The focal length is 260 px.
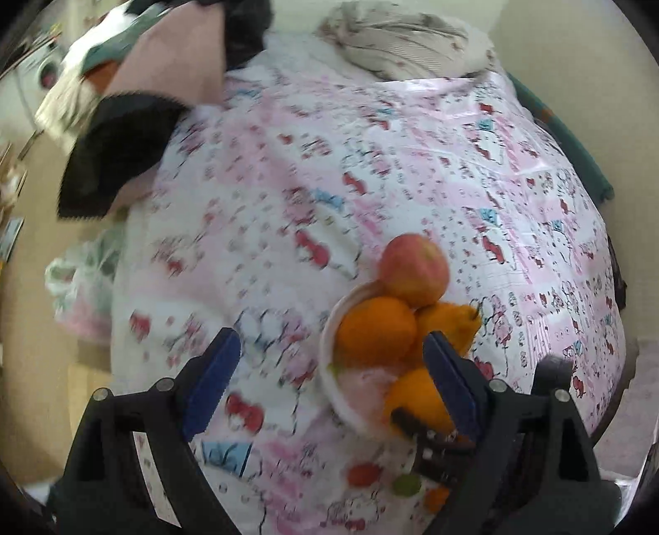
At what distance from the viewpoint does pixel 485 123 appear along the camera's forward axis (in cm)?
54.6

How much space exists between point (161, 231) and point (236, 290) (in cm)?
13.5

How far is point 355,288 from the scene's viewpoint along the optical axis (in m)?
0.29

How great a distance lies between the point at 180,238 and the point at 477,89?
32.94 inches

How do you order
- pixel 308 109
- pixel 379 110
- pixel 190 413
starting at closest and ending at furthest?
pixel 190 413, pixel 308 109, pixel 379 110

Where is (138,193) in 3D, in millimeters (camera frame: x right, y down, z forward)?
(-275, -105, 282)

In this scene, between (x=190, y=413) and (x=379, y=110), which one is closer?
(x=190, y=413)

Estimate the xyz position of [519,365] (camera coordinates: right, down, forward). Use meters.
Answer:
(0.314, 0.164, 0.314)

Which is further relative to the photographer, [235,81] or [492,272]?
[235,81]

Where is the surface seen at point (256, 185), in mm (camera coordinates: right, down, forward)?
(-104, -118, 345)

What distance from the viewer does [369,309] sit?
24.2 centimetres

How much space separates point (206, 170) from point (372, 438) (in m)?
0.40

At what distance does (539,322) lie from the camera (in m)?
0.34

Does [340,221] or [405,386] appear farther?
[340,221]

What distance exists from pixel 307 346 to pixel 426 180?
0.38 metres

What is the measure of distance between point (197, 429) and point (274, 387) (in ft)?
0.63

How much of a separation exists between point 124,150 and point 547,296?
0.78 meters

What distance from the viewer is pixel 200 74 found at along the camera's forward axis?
29.7 centimetres

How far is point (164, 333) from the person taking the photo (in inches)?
8.82

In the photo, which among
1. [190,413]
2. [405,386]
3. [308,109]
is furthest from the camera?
[308,109]

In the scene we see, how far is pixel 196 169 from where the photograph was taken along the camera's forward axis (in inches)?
12.54

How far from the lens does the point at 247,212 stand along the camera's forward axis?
0.32m

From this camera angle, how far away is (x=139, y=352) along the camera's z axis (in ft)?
0.68
